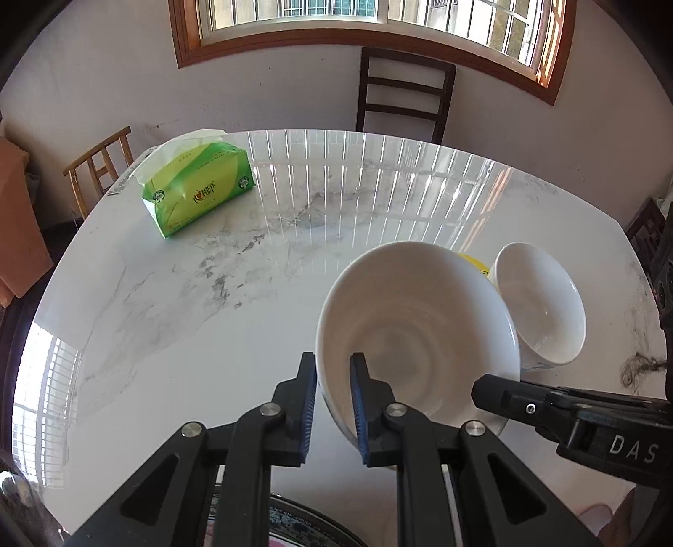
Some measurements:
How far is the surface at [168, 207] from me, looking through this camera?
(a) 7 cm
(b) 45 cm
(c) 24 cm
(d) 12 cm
(c) 24 cm
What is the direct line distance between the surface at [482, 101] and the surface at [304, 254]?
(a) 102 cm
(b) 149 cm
(a) 102 cm
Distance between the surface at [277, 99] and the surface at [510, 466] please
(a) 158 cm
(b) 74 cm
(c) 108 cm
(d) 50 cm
(c) 108 cm
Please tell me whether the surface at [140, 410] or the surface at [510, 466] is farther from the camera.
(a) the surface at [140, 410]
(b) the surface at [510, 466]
(a) the surface at [140, 410]
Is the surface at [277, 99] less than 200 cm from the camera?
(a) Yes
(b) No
(a) Yes
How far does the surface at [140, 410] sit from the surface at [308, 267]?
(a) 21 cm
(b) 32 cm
(a) 21 cm
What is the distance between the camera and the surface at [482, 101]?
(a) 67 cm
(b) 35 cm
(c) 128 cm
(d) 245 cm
(a) 67 cm
